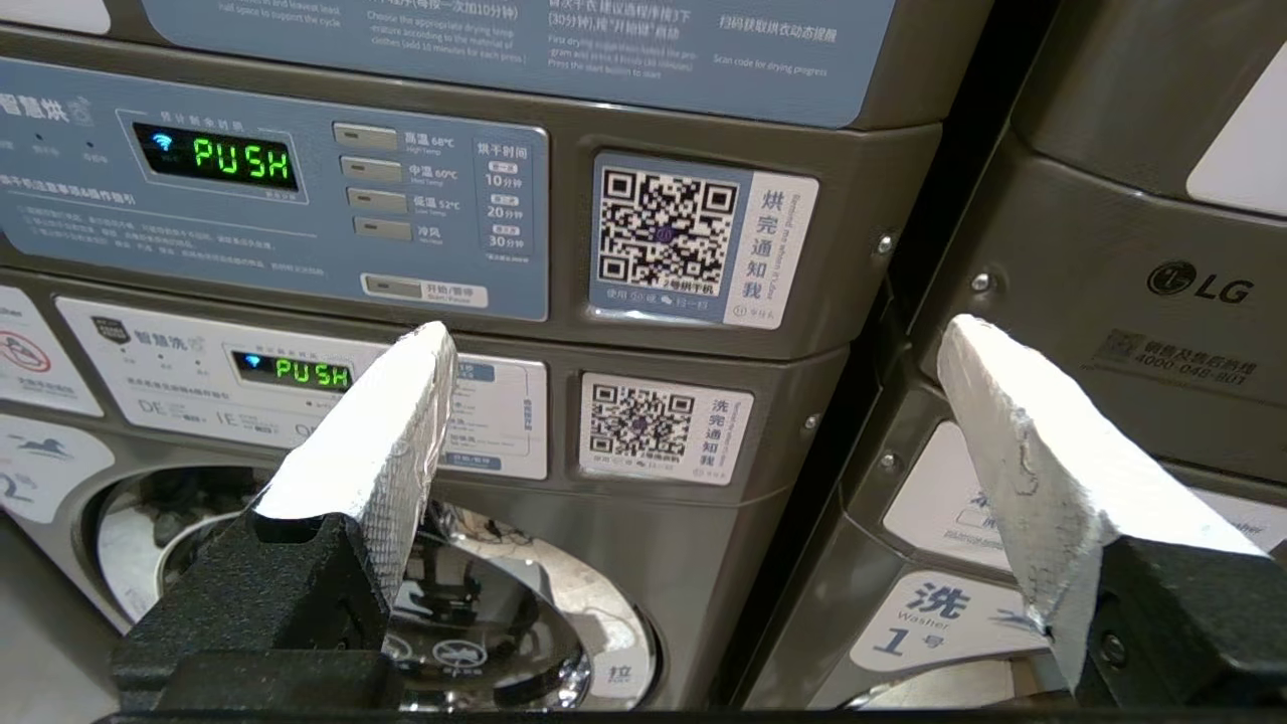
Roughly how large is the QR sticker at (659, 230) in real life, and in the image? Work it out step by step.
Actual size ≈ 6.2 cm
Edges: (599, 223), (730, 240)
Size in pixels = √((730 - 599)² + (240 - 223)²) = 132 px
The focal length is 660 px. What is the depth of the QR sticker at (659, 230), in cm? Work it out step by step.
Depth = focal length × actual size / size in pixels = 660 × 6.2 / 132 = 31.0 cm
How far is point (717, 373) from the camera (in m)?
0.368
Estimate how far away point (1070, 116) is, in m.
0.259
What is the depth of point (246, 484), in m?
0.497
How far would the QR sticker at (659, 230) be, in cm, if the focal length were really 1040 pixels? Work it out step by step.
Depth = focal length × actual size / size in pixels = 1040 × 6.2 / 132 = 48.8 cm
